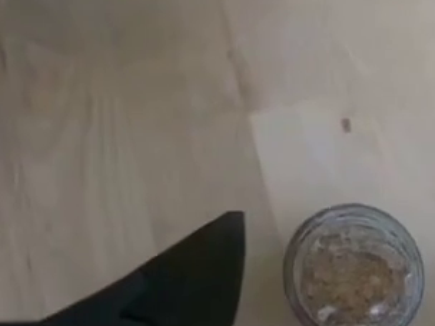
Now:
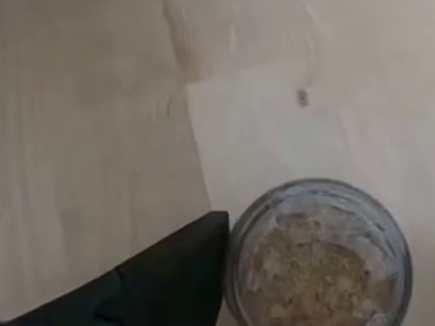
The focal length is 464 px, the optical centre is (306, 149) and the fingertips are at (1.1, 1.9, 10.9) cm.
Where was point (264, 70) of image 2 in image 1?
[313, 102]
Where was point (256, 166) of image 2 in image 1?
[310, 181]
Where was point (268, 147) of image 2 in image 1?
[319, 166]
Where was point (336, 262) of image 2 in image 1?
[368, 265]
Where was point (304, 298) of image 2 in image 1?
[347, 295]
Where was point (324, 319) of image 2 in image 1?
[364, 309]
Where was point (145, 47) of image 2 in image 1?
[214, 84]
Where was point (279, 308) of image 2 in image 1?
[330, 304]
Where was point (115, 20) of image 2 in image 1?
[188, 62]
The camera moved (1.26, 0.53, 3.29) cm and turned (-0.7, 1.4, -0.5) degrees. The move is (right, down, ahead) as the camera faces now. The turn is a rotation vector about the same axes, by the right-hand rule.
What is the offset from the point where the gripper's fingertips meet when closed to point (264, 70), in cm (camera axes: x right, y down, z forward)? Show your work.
Same point in image 1: (313, 102)
Lens distortion: small
With the camera's turn undone = (313, 102) rotated by (0.7, -1.4, 0.5) degrees = (302, 96)
Parallax in x = 302 − 264 = 38 px
Pixels from centre = 302 − 306 = -4 px
Depth = (focal length × move right − pixels from centre × move ahead) ÷ parallax = (464 × 1.26 − (-4) × 3.29) ÷ 38 = (584.64 − (-13.16)) ÷ 38 = 597.8 ÷ 38 = 15.7 cm
Right of the camera = (x − centre x) × depth ÷ focal length = (264 − 306) × 15.7 ÷ 464 = -1.4 cm
Down from the camera = (y − centre y) × depth ÷ focal length = (70 − 149) × 15.7 ÷ 464 = -2.7 cm
From the fingertips = (right, down, depth) − fingertips = (-1.4, -2.7, 15.7) − (1.1, 1.9, 10.9) = (-2.5, -4.6, 4.8) cm
Would closing now pinch that exact spot? no
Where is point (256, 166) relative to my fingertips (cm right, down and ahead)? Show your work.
Same point in image 1: (310, 181)
Lens distortion: small
With the camera's turn undone = (310, 181) rotated by (0.7, -1.4, 0.5) degrees = (298, 175)
Parallax in x = 298 − 256 = 42 px
Pixels from centre = 298 − 306 = -8 px
Depth = (focal length × move right − pixels from centre × move ahead) ÷ parallax = (464 × 1.26 − (-8) × 3.29) ÷ 42 = (584.64 − (-26.32)) ÷ 42 = 610.96 ÷ 42 = 14.5 cm
Right of the camera = (x − centre x) × depth ÷ focal length = (256 − 306) × 14.5 ÷ 464 = -1.6 cm
Down from the camera = (y − centre y) × depth ÷ focal length = (166 − 149) × 14.5 ÷ 464 = 0.5 cm
From the fingertips = (right, down, depth) − fingertips = (-1.6, 0.5, 14.5) − (1.1, 1.9, 10.9) = (-2.7, -1.4, 3.6) cm
Would closing now pinch that exact spot? no
